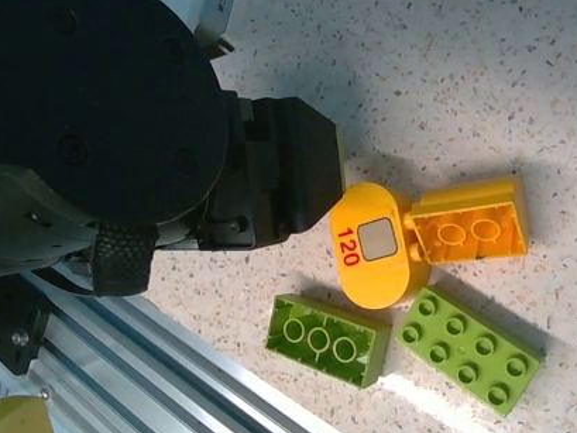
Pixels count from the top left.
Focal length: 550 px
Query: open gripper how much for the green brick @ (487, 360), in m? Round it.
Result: 0.03
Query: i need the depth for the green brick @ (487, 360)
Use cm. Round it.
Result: 25
